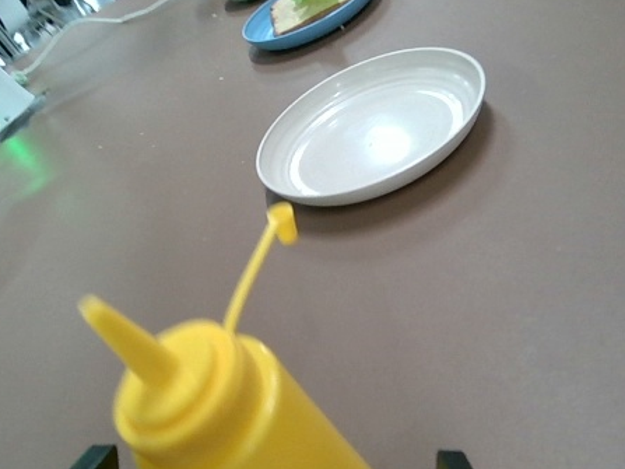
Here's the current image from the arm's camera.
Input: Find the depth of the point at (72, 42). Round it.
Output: 137 centimetres
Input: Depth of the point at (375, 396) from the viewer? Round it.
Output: 29 centimetres
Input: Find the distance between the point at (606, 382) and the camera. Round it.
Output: 24 centimetres
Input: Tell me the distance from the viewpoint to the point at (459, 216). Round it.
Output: 36 centimetres
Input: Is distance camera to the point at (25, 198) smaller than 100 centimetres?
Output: Yep
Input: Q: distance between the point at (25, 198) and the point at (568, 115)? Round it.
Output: 67 centimetres
